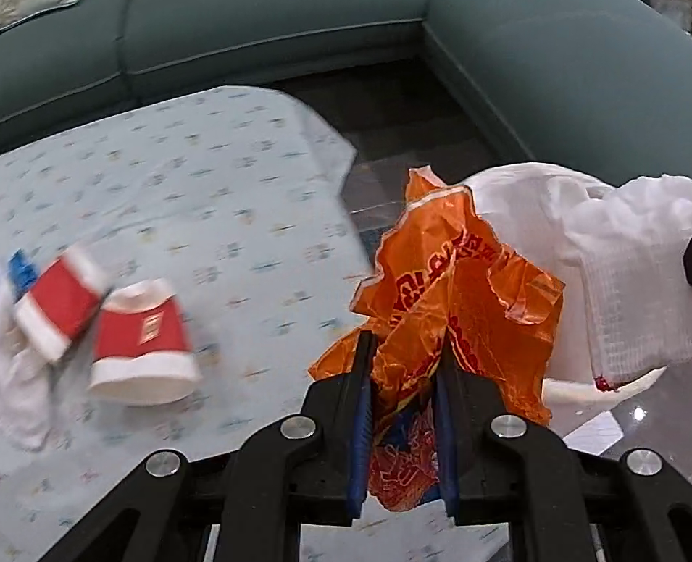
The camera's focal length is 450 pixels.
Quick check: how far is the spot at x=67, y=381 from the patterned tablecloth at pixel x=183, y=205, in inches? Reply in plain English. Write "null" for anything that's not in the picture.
The actual distance between the spot at x=67, y=381 and the patterned tablecloth at pixel x=183, y=205 is close to 7.7 in.
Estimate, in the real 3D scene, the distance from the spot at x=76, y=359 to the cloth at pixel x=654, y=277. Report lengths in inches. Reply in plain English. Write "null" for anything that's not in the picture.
Going straight from the spot at x=76, y=359 to the cloth at pixel x=654, y=277 covers 15.1 in.
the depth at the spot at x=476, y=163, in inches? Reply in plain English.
The spot at x=476, y=163 sits 40.8 in from the camera.
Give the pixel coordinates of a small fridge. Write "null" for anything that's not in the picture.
null
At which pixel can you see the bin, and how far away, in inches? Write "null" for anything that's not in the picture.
x=517, y=190, 16.0 in
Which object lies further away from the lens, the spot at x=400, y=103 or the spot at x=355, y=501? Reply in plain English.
In terms of distance to the camera, between the spot at x=400, y=103 and the spot at x=355, y=501 the larger belongs to the spot at x=400, y=103.
